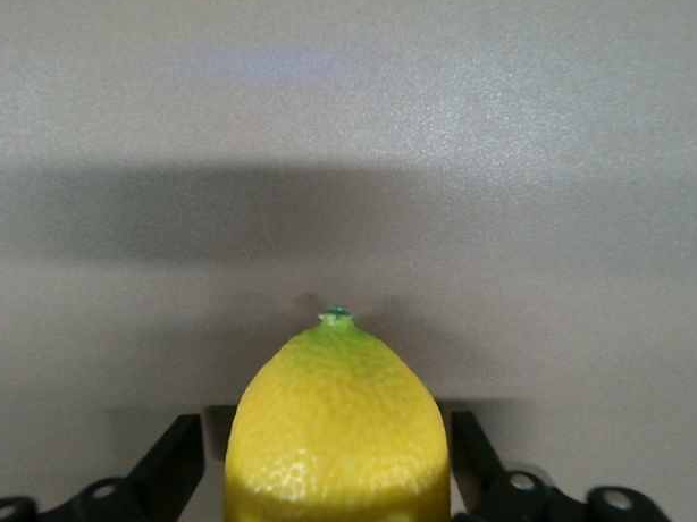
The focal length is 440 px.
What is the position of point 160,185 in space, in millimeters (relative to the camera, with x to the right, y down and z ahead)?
(-56, -23, 133)

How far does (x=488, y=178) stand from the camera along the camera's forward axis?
130 mm

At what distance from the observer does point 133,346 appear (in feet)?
0.473

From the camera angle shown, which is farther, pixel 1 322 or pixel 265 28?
pixel 1 322

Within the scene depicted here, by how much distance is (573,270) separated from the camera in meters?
0.135

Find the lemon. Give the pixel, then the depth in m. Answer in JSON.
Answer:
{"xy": [337, 429], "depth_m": 0.098}

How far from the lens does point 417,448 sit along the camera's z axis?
0.102m

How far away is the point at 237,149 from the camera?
0.426ft

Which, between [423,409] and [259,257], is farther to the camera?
[259,257]

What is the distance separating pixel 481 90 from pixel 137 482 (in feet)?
0.464

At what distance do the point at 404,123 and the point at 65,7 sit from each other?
0.100m

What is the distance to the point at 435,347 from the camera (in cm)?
14.1

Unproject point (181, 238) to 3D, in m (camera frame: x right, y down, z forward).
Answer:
(-0.052, -0.007, 0.136)

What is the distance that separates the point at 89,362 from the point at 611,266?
171 mm

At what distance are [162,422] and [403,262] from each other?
0.098 metres

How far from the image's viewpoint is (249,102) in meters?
0.127

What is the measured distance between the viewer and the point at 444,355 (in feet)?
0.465
